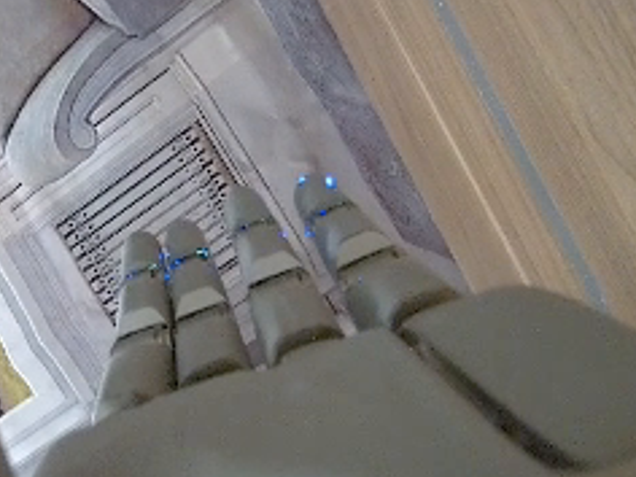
How far is the spot at pixel (459, 176) from where the picture was taken? Tell me briefly.

Looking through the camera, the spot at pixel (459, 176) is about 51.1 cm away.

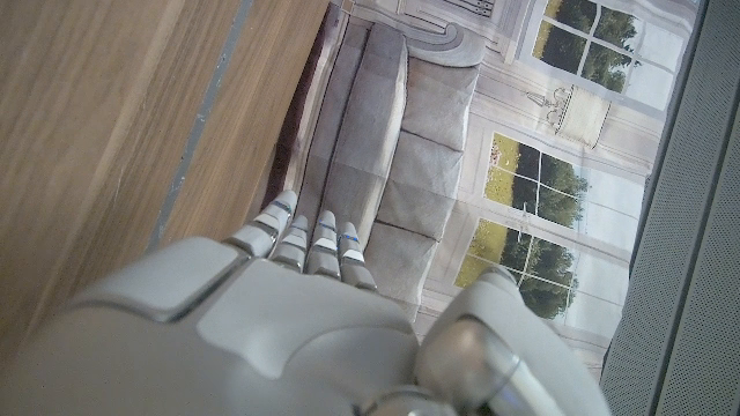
How far is the spot at pixel (444, 235) from where the picture was taken? Tell me briefly.

Looking through the camera, the spot at pixel (444, 235) is about 56.6 cm away.

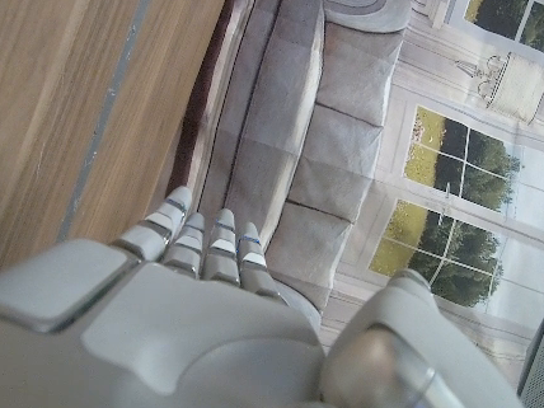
How far is the spot at pixel (425, 56) from where the picture was taken? Tell me briefly.

Looking through the camera, the spot at pixel (425, 56) is about 61.0 cm away.

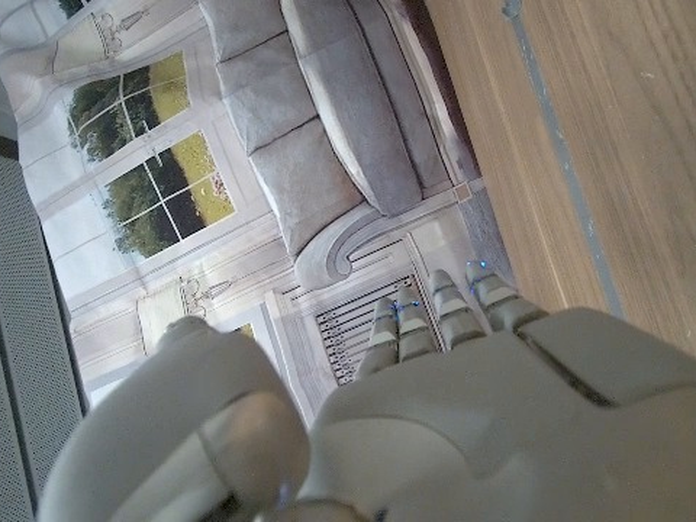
How far is the spot at pixel (324, 290) from where the picture was taken? Tell me briefly.

Looking through the camera, the spot at pixel (324, 290) is about 58.0 cm away.

